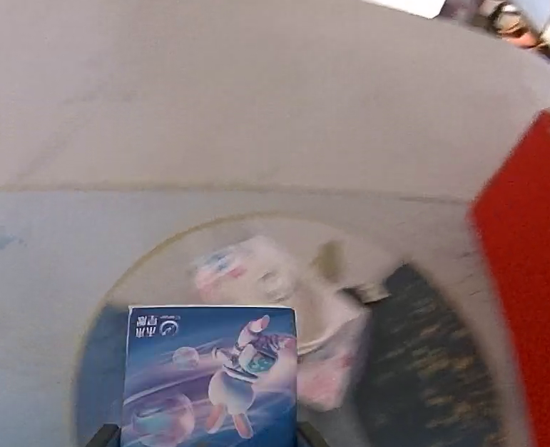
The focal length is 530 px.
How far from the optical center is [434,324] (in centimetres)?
31.5

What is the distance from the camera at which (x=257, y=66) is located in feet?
1.418

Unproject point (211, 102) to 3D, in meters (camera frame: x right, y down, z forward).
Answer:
(-0.045, -0.091, 0.391)

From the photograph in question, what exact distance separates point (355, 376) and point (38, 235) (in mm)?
198

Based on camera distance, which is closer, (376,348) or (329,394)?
(329,394)

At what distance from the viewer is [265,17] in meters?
0.485

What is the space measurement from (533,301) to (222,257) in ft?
0.631

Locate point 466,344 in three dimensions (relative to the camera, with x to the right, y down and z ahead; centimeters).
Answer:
(12.1, 7.1, 31.3)

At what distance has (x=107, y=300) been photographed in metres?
0.274

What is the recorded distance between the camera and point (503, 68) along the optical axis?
550 millimetres

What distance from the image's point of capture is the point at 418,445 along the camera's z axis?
0.265 m

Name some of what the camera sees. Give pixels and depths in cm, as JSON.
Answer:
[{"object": "round plate", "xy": [440, 376], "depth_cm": 29.4}]

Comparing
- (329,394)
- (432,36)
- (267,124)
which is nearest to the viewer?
(329,394)

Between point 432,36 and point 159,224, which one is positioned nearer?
point 159,224

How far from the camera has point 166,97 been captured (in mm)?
384

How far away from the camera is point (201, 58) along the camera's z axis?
0.423m

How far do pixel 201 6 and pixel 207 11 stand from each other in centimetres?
1.0

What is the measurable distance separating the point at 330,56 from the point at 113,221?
0.264 meters
